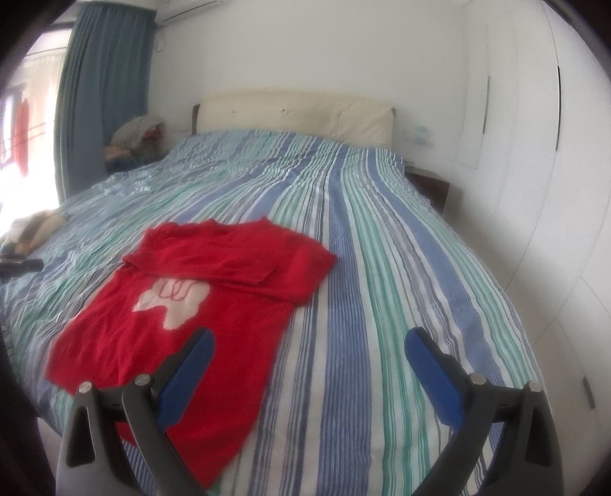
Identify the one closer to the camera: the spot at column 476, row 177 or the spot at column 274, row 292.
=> The spot at column 274, row 292.
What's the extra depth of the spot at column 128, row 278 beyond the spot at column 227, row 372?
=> 10.8cm.
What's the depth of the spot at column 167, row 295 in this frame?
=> 31.0cm.
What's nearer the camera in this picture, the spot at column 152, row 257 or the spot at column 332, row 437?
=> The spot at column 332, row 437.
